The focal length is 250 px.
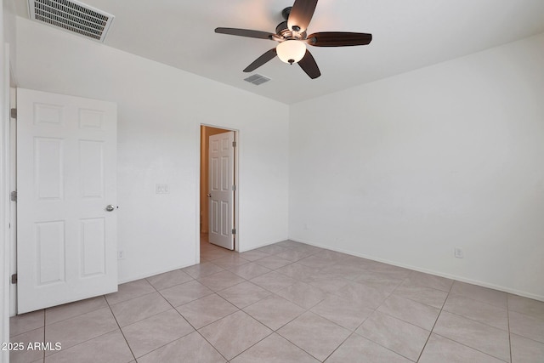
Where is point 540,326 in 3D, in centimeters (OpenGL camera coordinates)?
(233, -127, -216)

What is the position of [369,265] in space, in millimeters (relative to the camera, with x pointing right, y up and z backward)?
(1416, -1224, -3613)

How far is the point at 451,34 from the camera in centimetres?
256

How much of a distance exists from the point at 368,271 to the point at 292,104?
10.8 ft

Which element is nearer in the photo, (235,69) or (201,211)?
(235,69)

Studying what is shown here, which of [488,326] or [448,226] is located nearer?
[488,326]

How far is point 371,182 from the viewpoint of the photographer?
3.87 metres

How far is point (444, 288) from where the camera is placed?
2881mm

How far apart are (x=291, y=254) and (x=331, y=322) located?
1.91 meters

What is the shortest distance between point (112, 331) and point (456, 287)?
357 cm

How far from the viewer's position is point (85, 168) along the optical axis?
8.31 ft

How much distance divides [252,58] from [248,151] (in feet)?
5.32

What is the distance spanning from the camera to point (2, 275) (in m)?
1.36

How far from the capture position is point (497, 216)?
2836 millimetres

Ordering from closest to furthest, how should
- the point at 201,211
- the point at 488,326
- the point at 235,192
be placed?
the point at 488,326 < the point at 235,192 < the point at 201,211

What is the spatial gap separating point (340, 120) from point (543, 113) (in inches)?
92.8

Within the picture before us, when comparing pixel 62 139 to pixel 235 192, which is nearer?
pixel 62 139

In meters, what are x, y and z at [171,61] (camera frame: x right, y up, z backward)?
(-1.29, 1.53, -3.18)

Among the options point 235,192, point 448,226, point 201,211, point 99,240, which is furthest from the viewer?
point 201,211

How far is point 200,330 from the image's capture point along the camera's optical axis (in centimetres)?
209

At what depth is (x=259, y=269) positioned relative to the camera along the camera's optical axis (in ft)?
11.3

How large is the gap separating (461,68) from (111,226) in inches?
176

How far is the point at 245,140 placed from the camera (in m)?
4.27
